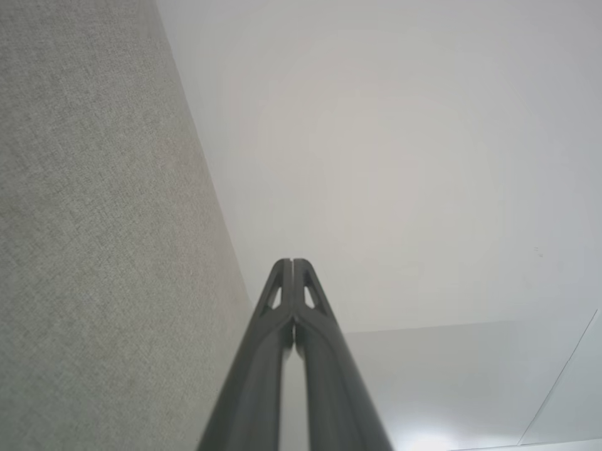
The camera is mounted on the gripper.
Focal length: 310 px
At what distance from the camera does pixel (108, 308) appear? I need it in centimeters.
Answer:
Roughly 20 centimeters.
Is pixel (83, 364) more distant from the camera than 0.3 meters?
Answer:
No.
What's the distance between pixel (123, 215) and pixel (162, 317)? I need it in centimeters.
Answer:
Roughly 9 centimeters.
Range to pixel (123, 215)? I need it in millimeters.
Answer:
Roughly 217 millimeters.
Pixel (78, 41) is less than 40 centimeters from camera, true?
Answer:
Yes.
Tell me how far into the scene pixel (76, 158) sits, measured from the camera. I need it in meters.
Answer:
Roughly 0.18 meters.
